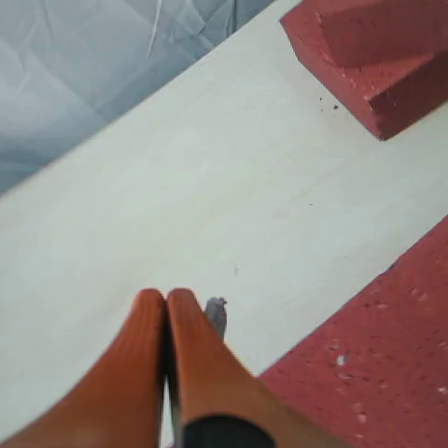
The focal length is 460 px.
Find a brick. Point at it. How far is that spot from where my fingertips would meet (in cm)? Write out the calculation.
Where the fingertips would meet: at (165, 325), depth ≈ 12.0 cm
Brick: at (388, 95), depth ≈ 29.3 cm
Ahead = object depth - fingertip depth = 29.3 - 12.0 = 17.3 cm
Right of the fingertips ≈ 14.3 cm
Down from the fingertips ≈ -10.0 cm
Total distance = √(ahead² + right² + down²) = √(17.3² + 14.3² + (-10.0)²) = 24.6 cm
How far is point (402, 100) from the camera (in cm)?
29.9
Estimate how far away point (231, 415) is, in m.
0.064
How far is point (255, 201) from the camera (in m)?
0.357
